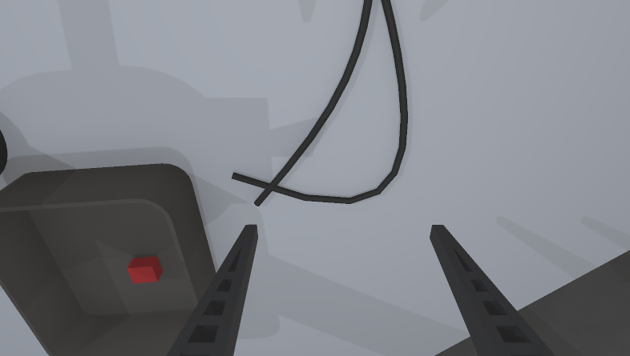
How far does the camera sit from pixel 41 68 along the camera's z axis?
236 mm

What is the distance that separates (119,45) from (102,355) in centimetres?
26.8

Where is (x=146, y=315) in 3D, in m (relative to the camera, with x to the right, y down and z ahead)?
(-0.168, 0.137, 0.352)

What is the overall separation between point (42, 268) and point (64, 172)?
9.5 cm

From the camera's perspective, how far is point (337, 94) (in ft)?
0.805

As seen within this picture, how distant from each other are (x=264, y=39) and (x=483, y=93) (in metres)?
0.161

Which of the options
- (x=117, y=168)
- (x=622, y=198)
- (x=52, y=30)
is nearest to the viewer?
(x=52, y=30)

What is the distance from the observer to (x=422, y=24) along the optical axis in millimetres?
229

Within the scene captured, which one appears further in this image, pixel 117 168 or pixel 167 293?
pixel 167 293

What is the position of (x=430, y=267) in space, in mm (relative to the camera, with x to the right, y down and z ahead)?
(112, 86, 338)

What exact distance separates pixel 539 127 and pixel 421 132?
91mm

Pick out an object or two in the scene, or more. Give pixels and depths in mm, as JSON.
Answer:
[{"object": "block", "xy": [145, 270], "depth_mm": 303}, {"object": "bin", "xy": [94, 255], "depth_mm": 313}]

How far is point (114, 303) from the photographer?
0.343 m

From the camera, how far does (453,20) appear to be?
0.750 ft

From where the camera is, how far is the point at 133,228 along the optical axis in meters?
0.300

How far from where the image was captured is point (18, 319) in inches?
13.95

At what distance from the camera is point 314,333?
14.94 inches

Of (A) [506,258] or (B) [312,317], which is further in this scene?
(B) [312,317]
